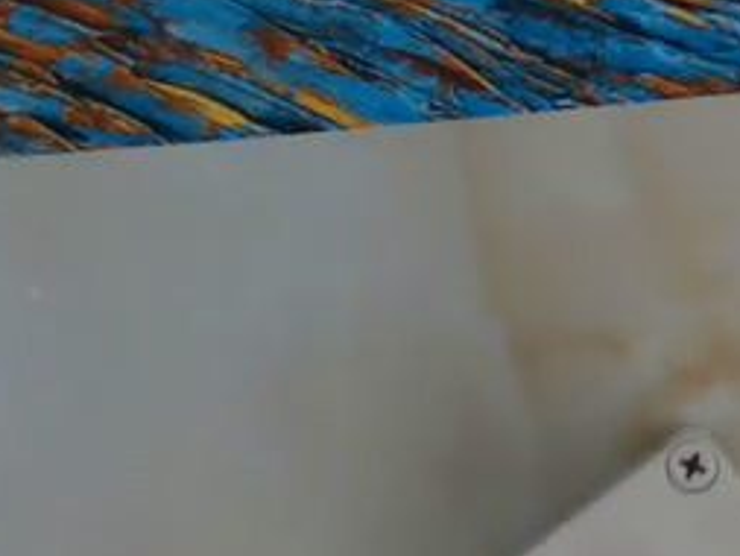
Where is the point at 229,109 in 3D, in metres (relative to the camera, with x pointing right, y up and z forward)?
(-0.044, 0.052, 0.419)

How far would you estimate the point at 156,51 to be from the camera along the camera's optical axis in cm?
42.5

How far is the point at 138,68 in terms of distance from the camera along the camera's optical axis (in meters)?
0.43

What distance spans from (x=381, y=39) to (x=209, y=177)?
0.07 m

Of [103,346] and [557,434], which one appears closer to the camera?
[557,434]

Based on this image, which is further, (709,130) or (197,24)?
(197,24)

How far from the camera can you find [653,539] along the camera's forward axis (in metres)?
0.30

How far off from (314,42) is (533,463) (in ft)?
0.48

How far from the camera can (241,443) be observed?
1.340ft

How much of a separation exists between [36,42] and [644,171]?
198 millimetres

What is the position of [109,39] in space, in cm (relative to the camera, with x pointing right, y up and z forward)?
(-8.2, 7.5, 42.9)

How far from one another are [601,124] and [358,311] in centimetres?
9.3

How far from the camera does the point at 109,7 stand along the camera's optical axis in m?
0.43

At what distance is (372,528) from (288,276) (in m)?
0.08

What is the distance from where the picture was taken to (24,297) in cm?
42.8

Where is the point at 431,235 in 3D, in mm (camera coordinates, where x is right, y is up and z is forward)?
(19, 13, 401)

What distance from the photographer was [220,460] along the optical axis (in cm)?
40.9

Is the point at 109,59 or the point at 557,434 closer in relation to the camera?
the point at 557,434

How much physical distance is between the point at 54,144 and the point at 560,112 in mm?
161

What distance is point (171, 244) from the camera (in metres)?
0.42

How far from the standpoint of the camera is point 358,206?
40.7 centimetres
